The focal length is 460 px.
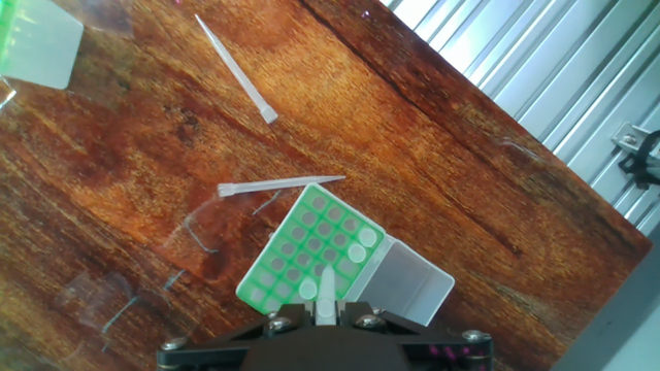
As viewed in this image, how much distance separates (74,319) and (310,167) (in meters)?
0.329

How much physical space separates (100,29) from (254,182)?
251mm

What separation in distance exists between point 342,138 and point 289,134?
64 millimetres

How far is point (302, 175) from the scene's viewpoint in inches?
21.92

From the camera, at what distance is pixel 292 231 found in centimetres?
42.4

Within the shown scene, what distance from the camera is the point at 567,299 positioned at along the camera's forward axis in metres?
0.573

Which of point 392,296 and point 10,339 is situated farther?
point 10,339

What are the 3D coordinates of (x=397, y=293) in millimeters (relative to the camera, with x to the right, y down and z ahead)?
(66, 114, 475)

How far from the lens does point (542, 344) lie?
57.3 centimetres

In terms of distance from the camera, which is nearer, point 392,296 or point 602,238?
point 392,296

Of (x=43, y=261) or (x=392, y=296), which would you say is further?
(x=43, y=261)

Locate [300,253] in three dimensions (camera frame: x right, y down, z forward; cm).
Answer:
(-3.0, 6.5, 42.3)

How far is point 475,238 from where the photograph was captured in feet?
1.858

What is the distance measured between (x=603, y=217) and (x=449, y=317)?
225mm

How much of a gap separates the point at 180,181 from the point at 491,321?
16.12 inches

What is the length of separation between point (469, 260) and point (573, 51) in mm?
285

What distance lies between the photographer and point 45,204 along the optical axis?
1.790 feet

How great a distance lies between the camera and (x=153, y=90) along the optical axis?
548 mm

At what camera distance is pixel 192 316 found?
0.555 m

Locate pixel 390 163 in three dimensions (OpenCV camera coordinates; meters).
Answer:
(0.069, -0.022, 0.561)

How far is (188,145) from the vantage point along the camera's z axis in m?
0.551
